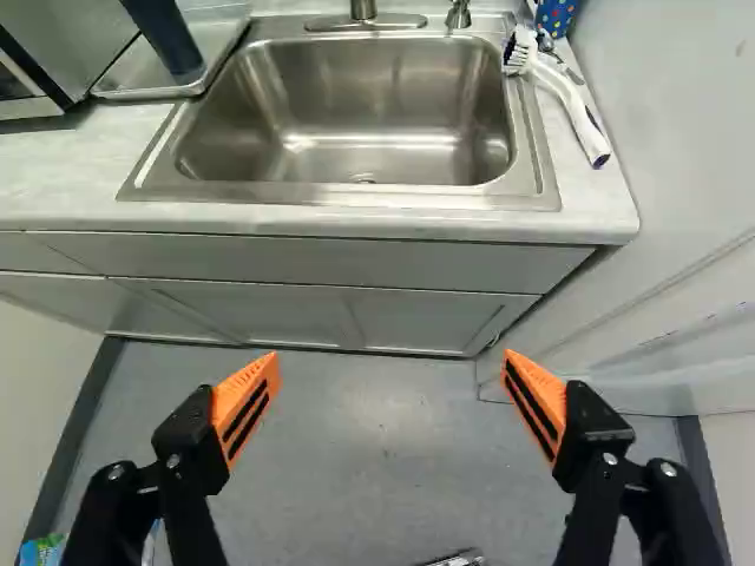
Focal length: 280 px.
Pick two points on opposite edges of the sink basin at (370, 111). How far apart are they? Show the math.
Actual span ~ 60.8 cm
Opposite edges: (178, 108), (538, 114)
Apparent span = sqrt((538 - 178)**2 + (114 - 108)**2) = 360 px
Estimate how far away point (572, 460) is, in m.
0.112
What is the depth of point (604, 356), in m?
0.404
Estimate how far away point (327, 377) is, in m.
1.122
